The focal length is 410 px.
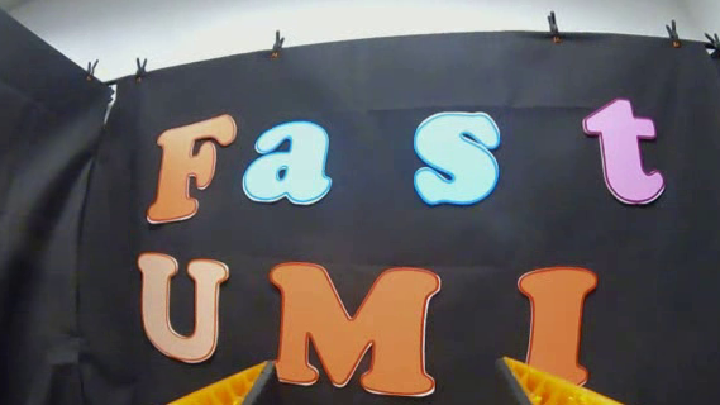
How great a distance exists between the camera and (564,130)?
2.647 ft

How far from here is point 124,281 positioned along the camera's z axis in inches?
40.46

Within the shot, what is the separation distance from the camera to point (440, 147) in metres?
0.865

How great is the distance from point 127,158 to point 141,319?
569 mm

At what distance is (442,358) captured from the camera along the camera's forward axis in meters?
0.733

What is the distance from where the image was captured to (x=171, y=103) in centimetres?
117.9

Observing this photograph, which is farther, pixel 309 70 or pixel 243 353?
pixel 309 70

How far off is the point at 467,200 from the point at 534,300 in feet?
0.871

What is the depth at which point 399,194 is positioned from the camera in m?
0.861

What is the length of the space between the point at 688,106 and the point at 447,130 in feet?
2.024

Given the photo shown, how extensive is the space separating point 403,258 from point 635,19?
5.344 ft

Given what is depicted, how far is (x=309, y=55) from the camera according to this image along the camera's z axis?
1065 mm

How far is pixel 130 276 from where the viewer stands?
1028 mm

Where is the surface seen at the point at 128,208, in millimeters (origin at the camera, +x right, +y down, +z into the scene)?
(-690, 22, 1102)

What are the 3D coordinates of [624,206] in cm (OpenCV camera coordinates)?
(53.8, 1.3, 72.6)

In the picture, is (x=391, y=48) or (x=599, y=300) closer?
(x=599, y=300)

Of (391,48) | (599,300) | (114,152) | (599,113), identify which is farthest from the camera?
(114,152)

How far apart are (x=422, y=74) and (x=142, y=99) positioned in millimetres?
934

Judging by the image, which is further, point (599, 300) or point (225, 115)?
point (225, 115)

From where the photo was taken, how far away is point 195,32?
5.155 ft

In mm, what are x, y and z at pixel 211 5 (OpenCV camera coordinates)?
(-693, -1024, 1618)

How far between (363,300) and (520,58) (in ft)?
2.400

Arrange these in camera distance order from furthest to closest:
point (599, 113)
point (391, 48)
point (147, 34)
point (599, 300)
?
point (147, 34) → point (391, 48) → point (599, 113) → point (599, 300)
